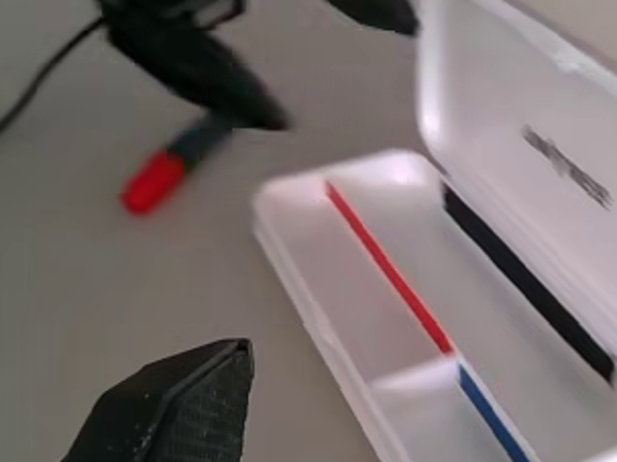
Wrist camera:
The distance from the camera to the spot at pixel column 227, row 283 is 34 cm.
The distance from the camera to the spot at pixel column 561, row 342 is 29 cm.
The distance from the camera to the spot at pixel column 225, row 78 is 28 cm.
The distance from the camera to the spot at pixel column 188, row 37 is 29 cm.
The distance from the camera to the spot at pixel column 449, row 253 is 34 cm.
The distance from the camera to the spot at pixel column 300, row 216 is 37 cm.
